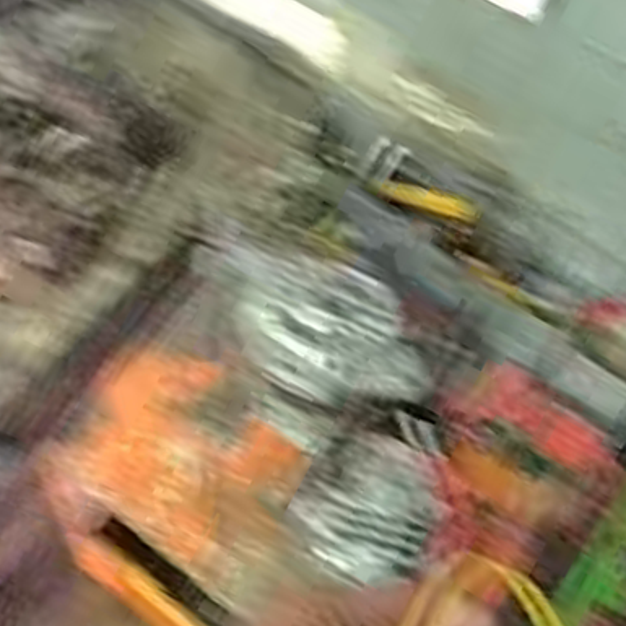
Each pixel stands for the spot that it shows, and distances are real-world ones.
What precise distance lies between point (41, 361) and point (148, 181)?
0.202 meters

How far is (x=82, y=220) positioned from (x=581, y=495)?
53.8 centimetres

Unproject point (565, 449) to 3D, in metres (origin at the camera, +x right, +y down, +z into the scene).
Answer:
(0.242, 0.130, 1.090)

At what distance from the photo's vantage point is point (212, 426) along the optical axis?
108.7 centimetres

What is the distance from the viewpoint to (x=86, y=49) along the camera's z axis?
1.169m

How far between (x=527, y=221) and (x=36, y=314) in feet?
1.621

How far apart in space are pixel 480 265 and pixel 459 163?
0.352ft

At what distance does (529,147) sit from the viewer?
1.127 metres

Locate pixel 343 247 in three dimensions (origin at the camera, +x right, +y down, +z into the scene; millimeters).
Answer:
(30, -64, 1093)

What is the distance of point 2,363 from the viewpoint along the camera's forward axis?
100.7cm

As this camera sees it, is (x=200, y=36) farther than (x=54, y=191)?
Yes

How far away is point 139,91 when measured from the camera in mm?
1187

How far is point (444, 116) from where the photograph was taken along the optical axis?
1148 millimetres

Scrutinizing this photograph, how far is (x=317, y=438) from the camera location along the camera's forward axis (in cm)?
101.5

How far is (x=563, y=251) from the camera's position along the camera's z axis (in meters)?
1.125

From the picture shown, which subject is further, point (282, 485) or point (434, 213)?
point (434, 213)

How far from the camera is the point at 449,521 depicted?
3.201 ft

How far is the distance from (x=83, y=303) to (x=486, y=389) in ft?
1.339

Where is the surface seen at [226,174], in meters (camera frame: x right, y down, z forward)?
(-0.091, -0.147, 1.174)

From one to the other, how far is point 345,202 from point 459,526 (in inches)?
14.12
